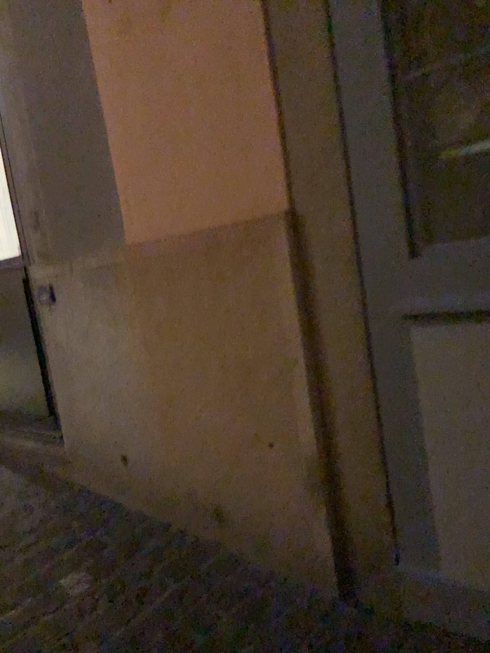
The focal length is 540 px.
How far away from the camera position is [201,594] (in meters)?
1.59

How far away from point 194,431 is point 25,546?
0.73m

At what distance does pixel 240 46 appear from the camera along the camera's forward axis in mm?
1429

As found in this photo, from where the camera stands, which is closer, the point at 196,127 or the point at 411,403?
the point at 411,403

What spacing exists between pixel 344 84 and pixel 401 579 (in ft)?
4.17

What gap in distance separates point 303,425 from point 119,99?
1198 millimetres

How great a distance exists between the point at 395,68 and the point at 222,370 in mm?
950

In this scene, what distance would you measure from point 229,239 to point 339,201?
1.19 feet

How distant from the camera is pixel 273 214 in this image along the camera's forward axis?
1465mm

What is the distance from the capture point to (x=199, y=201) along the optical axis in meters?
1.63

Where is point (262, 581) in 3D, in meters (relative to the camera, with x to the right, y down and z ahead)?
(0.06, 0.78, 1.62)

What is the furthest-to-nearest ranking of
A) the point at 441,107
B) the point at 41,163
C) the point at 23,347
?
the point at 23,347 > the point at 41,163 > the point at 441,107

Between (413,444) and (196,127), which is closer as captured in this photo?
(413,444)

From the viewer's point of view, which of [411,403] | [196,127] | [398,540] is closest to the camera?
[411,403]

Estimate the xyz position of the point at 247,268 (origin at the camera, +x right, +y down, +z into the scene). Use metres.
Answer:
(0.01, -0.15, 1.55)

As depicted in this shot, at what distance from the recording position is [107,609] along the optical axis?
1.56 metres

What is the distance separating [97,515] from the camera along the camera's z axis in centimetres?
205

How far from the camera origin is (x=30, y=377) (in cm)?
268

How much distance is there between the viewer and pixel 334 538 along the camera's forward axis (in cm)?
156

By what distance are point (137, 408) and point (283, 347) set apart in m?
0.75

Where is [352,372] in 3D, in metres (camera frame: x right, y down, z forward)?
(0.29, 0.14, 1.43)

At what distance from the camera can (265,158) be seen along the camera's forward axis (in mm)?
1453

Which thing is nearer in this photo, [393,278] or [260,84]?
[393,278]
